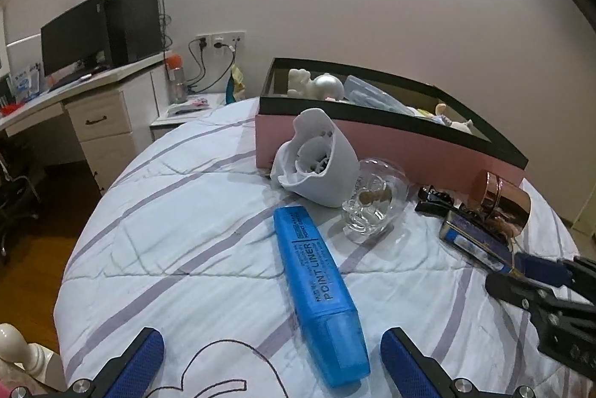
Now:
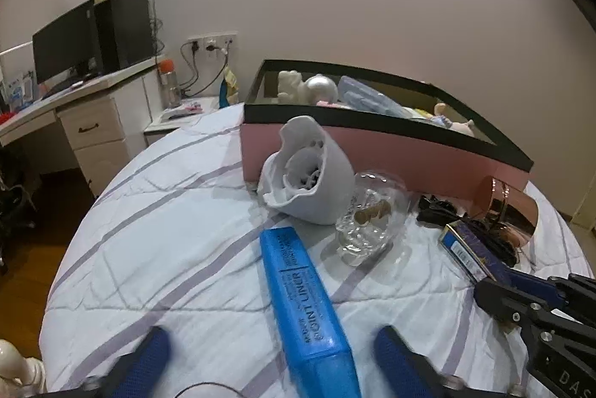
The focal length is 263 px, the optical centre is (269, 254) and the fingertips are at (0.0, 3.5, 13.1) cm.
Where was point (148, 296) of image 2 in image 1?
[168, 263]
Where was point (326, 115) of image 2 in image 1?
[334, 110]
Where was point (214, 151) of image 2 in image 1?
[228, 140]
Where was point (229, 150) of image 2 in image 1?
[242, 140]
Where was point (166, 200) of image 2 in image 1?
[185, 182]
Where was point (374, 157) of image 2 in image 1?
[378, 149]
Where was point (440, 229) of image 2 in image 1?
[438, 218]
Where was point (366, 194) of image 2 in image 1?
[370, 177]
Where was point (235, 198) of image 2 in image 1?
[249, 181]
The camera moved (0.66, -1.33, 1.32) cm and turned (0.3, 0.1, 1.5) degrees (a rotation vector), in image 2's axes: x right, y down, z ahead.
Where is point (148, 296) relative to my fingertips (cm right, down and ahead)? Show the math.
In image 1: (168, 263)
Lens distortion: too large to triangulate
Estimated depth ≈ 11.9 cm
Right of the camera ≈ -6.0 cm
Down from the camera ≈ 2.1 cm
From the fingertips = (right, down, depth) − fingertips = (-6.0, 2.1, 11.9) − (0.0, 3.5, 13.1) = (-6.0, -1.4, -1.2) cm
Would closing now pinch that exact spot? no
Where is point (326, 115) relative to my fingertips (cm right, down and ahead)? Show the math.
In image 1: (334, 110)
Lens distortion: too large to triangulate
Estimated depth ≈ 14.7 cm
Right of the camera ≈ 3.6 cm
Down from the camera ≈ -8.8 cm
From the fingertips = (right, down, depth) − fingertips = (3.6, -8.8, 14.7) − (0.0, 3.5, 13.1) = (3.6, -12.3, 1.6) cm
Would closing now pinch that exact spot? no
